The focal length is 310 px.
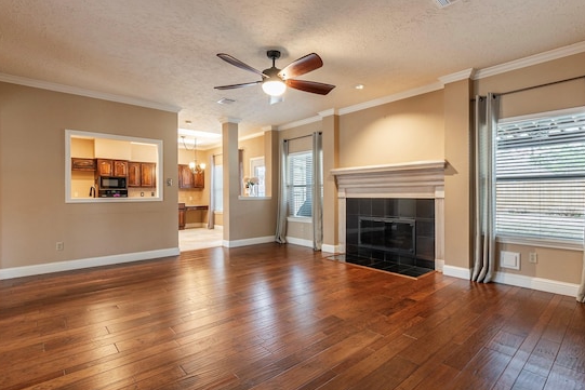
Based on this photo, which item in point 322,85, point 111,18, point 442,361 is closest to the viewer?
point 442,361

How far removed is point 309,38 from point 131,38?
73.3 inches

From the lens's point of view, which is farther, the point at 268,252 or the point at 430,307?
the point at 268,252

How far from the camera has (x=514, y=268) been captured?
153 inches

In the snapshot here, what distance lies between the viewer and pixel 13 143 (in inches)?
174

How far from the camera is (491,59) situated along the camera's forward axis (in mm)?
3786

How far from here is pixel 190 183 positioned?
1080 centimetres

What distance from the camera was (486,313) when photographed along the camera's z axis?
299 cm

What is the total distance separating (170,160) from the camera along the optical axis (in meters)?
5.88

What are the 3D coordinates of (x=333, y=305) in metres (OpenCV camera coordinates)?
(0.43, 1.16, 3.26)

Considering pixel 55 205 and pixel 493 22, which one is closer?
pixel 493 22

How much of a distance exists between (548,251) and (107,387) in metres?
4.55

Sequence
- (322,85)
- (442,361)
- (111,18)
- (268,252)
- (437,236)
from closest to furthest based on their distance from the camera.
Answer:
1. (442,361)
2. (111,18)
3. (322,85)
4. (437,236)
5. (268,252)

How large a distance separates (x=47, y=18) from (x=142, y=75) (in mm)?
1359

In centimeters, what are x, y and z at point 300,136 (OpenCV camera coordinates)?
(18, -133, 704)

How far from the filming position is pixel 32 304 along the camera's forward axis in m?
3.38

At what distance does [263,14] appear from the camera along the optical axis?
282 cm

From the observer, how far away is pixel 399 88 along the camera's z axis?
4.85 metres

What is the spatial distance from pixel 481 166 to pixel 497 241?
3.28ft

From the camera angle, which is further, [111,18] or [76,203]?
[76,203]

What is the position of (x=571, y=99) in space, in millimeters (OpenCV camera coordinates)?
(3162, -1078, 3456)

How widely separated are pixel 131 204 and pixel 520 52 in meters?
6.09

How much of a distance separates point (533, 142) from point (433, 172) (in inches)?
49.7
